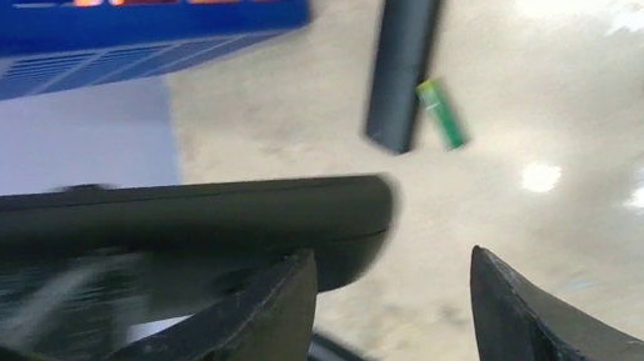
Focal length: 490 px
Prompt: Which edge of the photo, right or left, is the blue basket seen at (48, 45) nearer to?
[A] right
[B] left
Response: B

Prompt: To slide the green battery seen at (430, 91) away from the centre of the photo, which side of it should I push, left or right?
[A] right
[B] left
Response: B

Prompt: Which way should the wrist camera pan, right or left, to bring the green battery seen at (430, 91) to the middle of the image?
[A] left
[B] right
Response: B

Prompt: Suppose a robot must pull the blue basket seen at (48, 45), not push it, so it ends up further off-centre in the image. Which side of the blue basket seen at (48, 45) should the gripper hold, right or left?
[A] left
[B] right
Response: A

